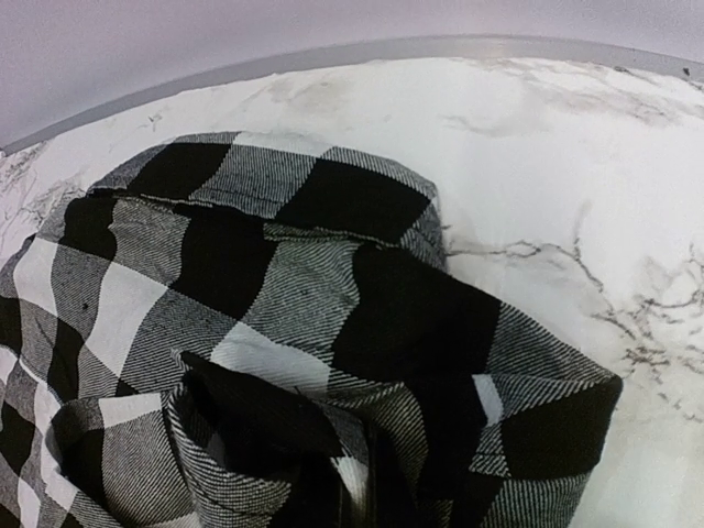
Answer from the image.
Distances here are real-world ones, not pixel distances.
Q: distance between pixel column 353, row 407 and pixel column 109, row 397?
around 10.0 cm
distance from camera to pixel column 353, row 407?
around 9.3 cm
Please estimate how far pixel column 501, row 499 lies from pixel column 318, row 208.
around 9.5 cm
